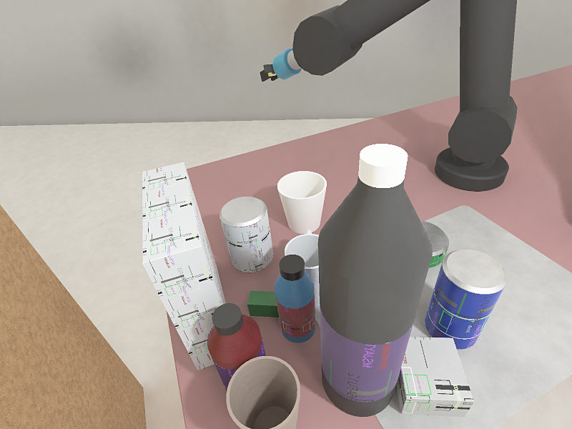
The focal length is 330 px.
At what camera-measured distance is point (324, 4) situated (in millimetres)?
2525

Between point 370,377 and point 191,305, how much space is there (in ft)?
0.640

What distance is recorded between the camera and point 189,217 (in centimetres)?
35.4

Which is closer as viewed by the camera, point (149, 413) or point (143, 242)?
point (143, 242)

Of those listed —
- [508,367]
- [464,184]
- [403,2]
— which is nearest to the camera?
[508,367]

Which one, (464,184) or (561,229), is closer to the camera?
(561,229)

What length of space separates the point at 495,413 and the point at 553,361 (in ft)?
0.359

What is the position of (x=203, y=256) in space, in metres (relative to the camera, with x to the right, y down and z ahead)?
(-0.081, 0.041, 0.327)

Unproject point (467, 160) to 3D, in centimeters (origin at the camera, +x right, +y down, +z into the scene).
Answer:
(35.7, -10.6, 65.8)

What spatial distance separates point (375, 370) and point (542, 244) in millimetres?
434

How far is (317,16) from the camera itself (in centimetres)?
60.5

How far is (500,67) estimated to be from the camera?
0.567 metres

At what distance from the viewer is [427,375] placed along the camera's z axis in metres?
0.369

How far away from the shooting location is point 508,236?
0.577 metres

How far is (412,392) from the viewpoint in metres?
0.357

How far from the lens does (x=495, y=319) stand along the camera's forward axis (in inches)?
18.06

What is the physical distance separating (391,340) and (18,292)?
2.530 ft
